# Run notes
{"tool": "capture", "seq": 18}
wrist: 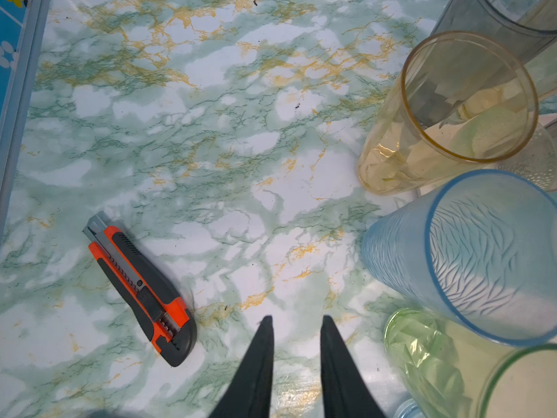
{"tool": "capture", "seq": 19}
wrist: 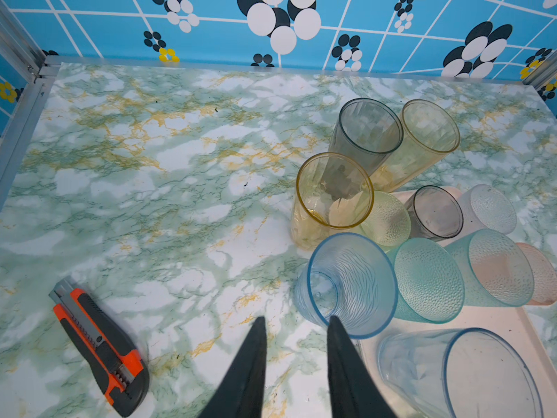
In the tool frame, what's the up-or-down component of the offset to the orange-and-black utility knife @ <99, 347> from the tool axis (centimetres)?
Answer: Down: 16.7 centimetres.
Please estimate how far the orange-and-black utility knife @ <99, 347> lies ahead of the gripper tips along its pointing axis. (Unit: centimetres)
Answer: Approximately 9.9 centimetres.
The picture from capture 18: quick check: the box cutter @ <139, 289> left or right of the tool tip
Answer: Left.
